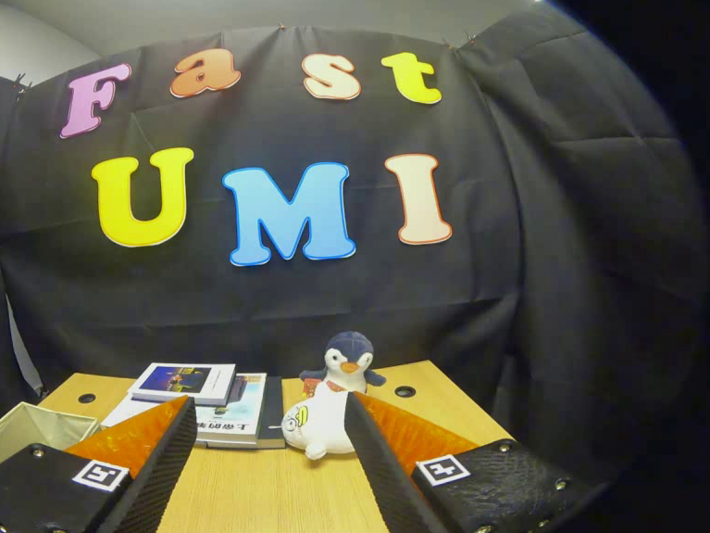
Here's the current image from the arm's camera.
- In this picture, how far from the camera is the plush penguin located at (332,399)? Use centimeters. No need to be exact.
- roughly 52 cm
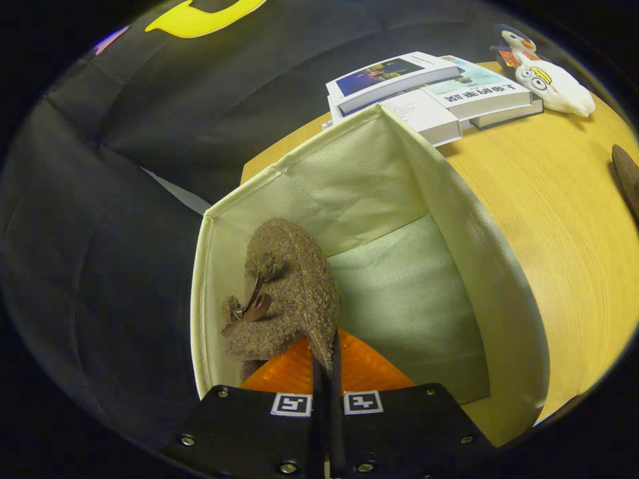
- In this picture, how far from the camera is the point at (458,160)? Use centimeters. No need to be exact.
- roughly 26 cm
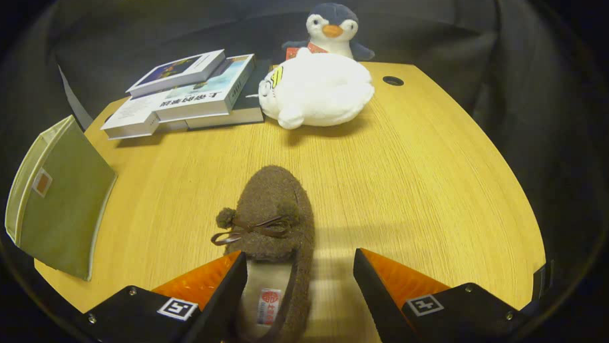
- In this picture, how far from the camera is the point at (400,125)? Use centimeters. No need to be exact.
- roughly 35 cm
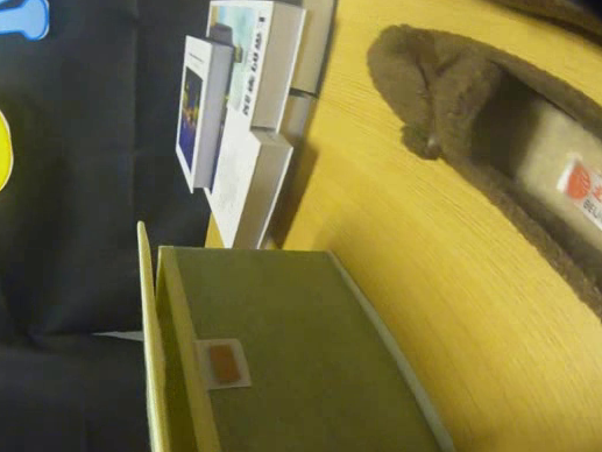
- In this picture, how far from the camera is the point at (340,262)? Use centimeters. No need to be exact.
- roughly 37 cm
